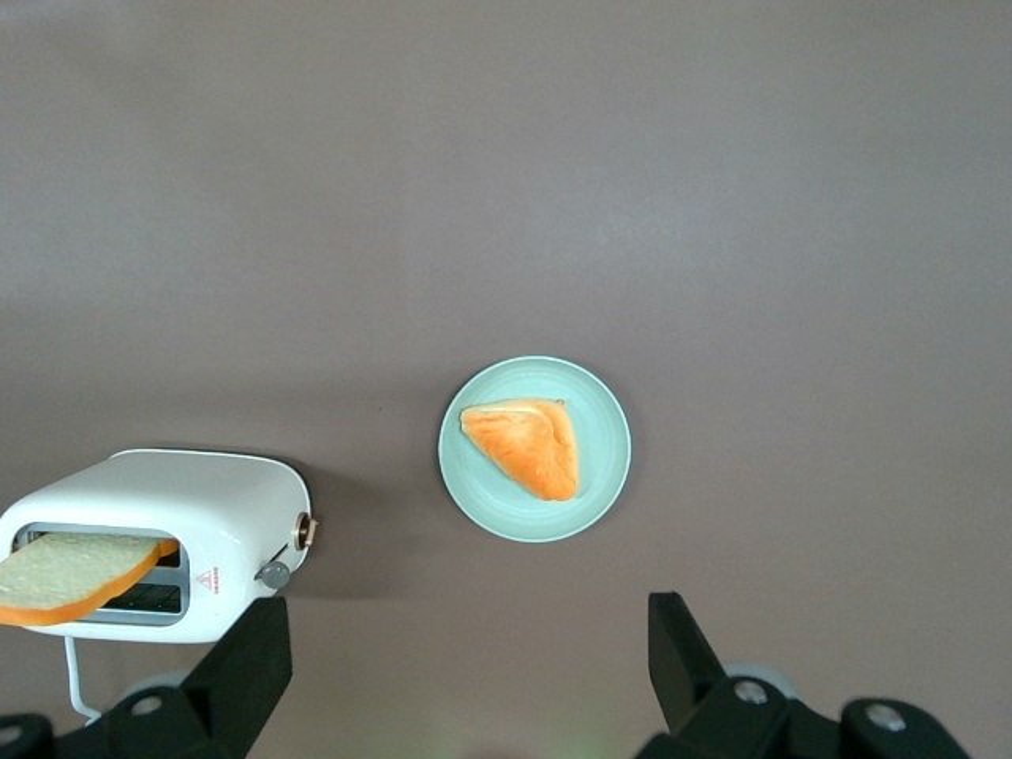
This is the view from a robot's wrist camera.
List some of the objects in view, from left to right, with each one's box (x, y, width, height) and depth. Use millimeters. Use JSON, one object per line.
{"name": "bread slice", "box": [0, 533, 179, 93], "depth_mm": 473}
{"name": "white toaster", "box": [0, 449, 316, 195], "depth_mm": 522}
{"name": "light green plate", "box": [438, 356, 193, 186], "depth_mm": 655}
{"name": "bread slice", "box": [460, 398, 119, 103], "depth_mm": 613}

